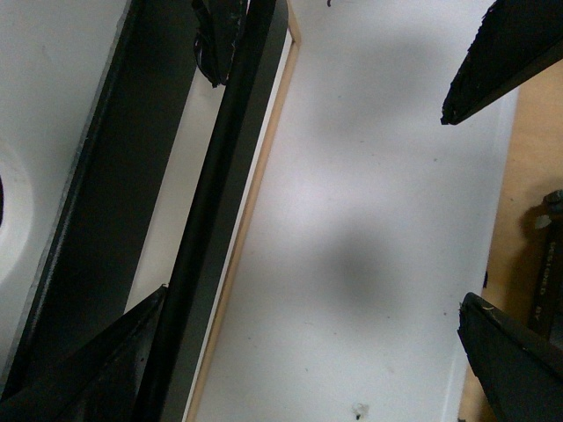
Of the pair the point at (300, 63) and the point at (75, 203), the one farther out is the point at (300, 63).
The estimated depth of the point at (302, 219) from the camera is 249 mm.
The photo places the point at (255, 202) at a depth of 260 mm.
From where the picture was taken, the point at (296, 179) is about 255 mm away.
The distance between the lens and the point at (296, 64) is 268 mm.
A string stretched from the point at (75, 203) to the point at (300, 63) would measure 215 mm.
Measured point to point, the point at (296, 179) and the point at (255, 202) are 34 mm apart.
